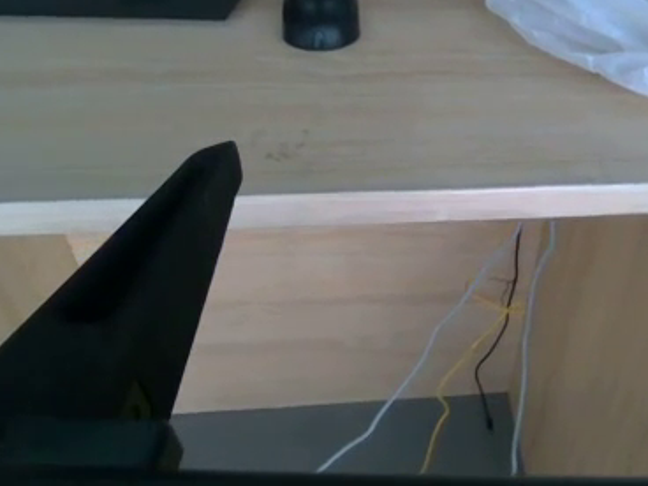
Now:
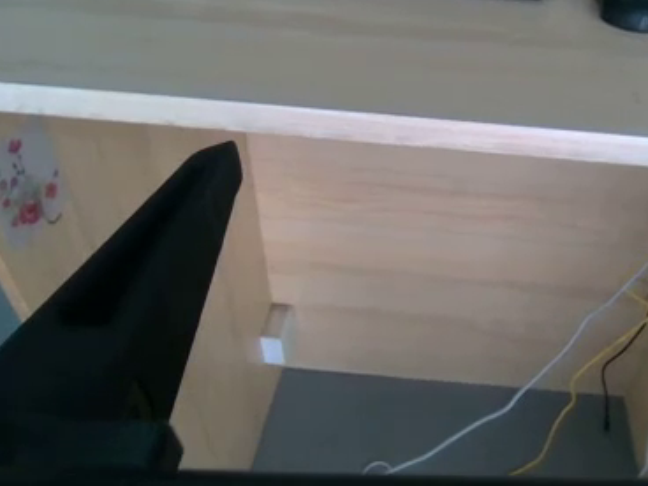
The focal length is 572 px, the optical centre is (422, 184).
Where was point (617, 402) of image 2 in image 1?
[499, 398]
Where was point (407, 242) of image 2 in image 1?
[243, 268]
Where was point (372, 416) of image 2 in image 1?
[242, 451]
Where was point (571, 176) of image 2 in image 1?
hidden
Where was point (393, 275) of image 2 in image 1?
[238, 304]
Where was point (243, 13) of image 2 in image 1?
out of view
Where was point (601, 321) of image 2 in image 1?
[462, 323]
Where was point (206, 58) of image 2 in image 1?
out of view
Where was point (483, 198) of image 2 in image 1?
hidden
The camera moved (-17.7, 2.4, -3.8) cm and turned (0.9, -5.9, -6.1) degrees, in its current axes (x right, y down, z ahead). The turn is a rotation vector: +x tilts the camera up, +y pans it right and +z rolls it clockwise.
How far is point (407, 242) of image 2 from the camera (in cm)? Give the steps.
Same point in image 1: (243, 268)
Lens distortion: small
With the camera's turn undone = (243, 268) rotated by (-0.9, 5.9, 6.1) degrees = (297, 259)
Shift in x = 297 − 407 = -110 px
Pixels from centre = 297 − 422 = -125 px
Depth = (focal length × move right − pixels from centre × move ahead) / shift = (572 × (-17.7) − (-125) × (-3.8)) / (-110) = (-10124.4 − 475) / (-110) = -10599.4 / (-110) = 96.4 cm
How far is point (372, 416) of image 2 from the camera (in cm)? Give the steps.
Same point in image 1: (242, 451)
Lens distortion: small
With the camera's turn undone = (242, 451) rotated by (-0.9, 5.9, 6.1) degrees = (277, 437)
Shift in x = 277 − 372 = -95 px
Pixels from centre = 277 − 422 = -145 px
Depth = (focal length × move right − pixels from centre × move ahead) / shift = (572 × (-17.7) − (-145) × (-3.8)) / (-95) = (-10124.4 − 551) / (-95) = -10675.4 / (-95) = 112.4 cm
